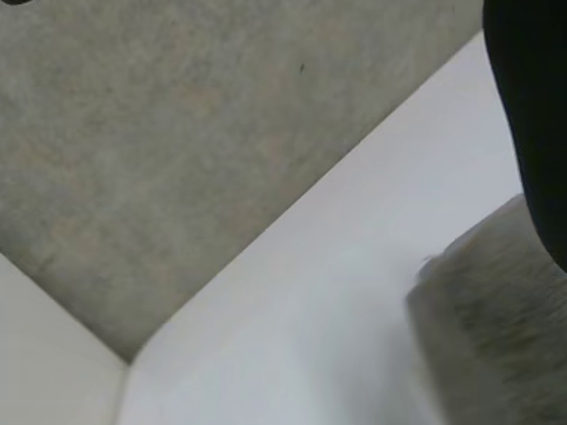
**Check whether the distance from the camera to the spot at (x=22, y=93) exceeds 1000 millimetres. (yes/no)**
No

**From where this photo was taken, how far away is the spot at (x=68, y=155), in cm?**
About 58.5 centimetres from the camera.

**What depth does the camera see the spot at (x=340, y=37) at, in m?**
I'd estimate 0.588 metres.

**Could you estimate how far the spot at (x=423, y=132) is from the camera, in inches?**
Roughly 20.5 inches from the viewpoint.

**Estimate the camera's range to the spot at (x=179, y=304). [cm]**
Close to 64.3 centimetres.

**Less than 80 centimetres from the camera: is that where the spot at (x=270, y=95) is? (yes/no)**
Yes

